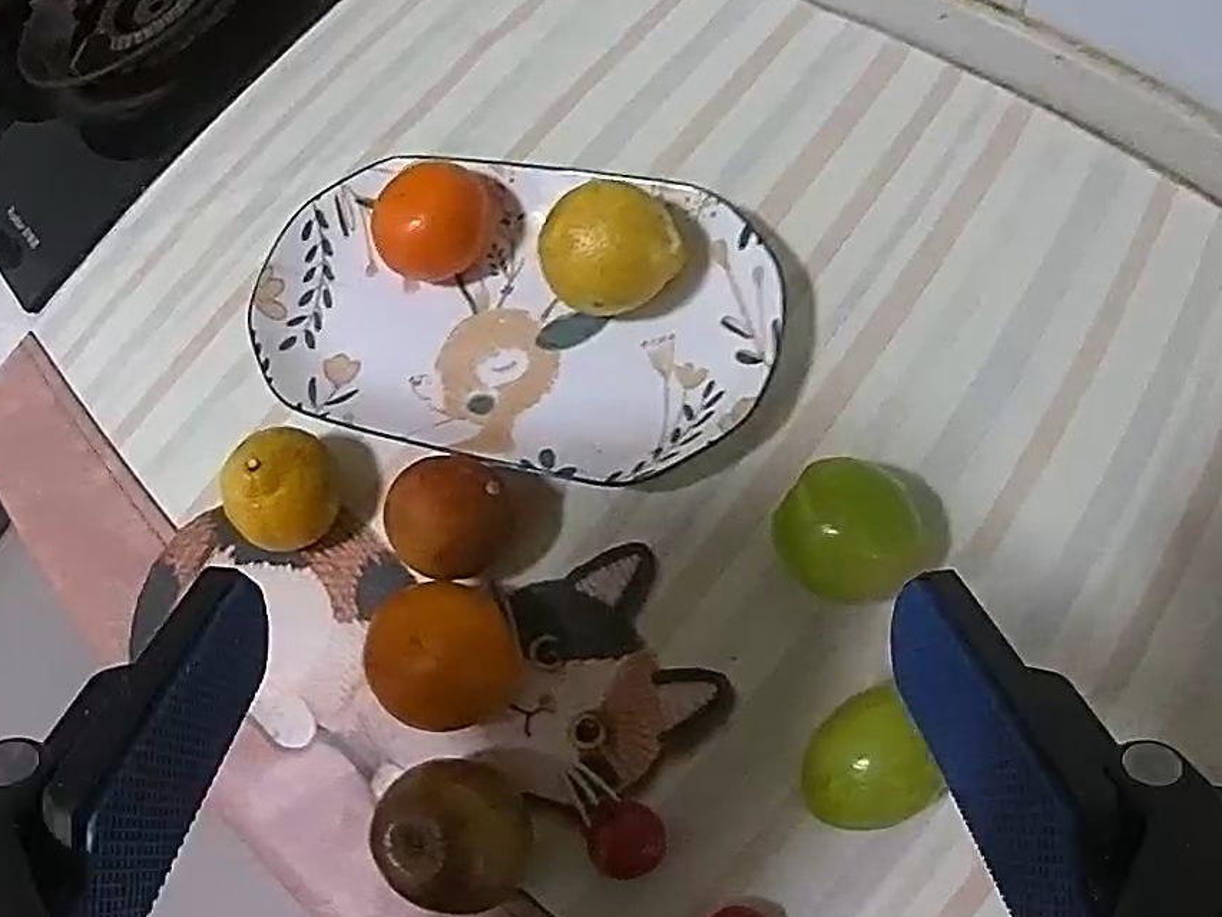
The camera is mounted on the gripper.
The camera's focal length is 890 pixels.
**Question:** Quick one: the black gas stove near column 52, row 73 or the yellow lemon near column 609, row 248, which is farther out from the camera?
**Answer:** My answer is the black gas stove.

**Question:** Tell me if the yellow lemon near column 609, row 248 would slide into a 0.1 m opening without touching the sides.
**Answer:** yes

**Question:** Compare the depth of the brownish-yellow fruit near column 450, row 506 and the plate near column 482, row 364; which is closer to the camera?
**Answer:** The brownish-yellow fruit is closest.

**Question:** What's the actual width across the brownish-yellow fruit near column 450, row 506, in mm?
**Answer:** About 55 mm across.

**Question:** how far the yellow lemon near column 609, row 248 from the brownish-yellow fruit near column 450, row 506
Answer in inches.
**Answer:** The distance is about 5.1 in.

